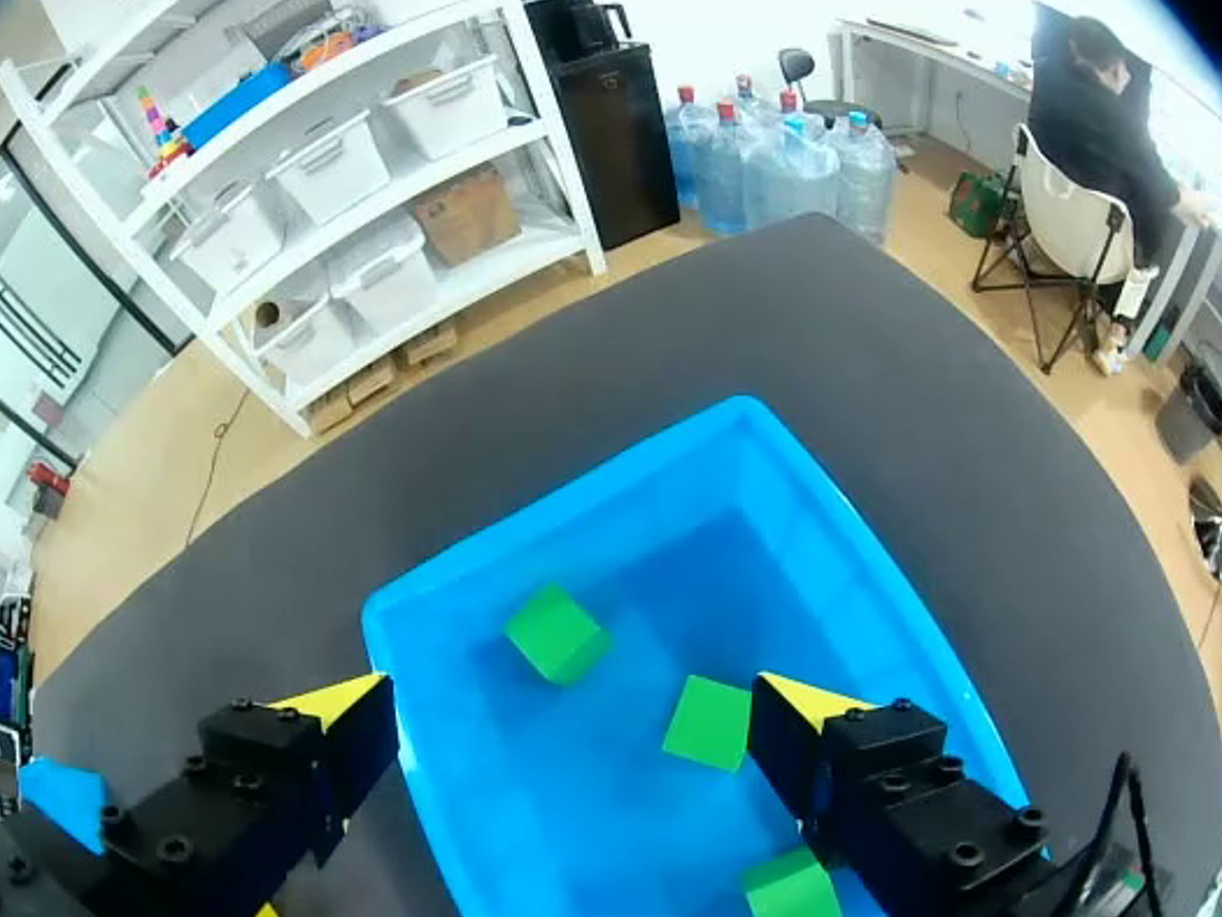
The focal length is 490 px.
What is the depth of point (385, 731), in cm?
10.5
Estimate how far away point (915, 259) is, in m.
1.20
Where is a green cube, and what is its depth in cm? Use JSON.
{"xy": [552, 631], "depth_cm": 18.8}
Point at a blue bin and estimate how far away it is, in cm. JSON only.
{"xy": [592, 852], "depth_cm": 16.7}
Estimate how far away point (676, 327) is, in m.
0.29
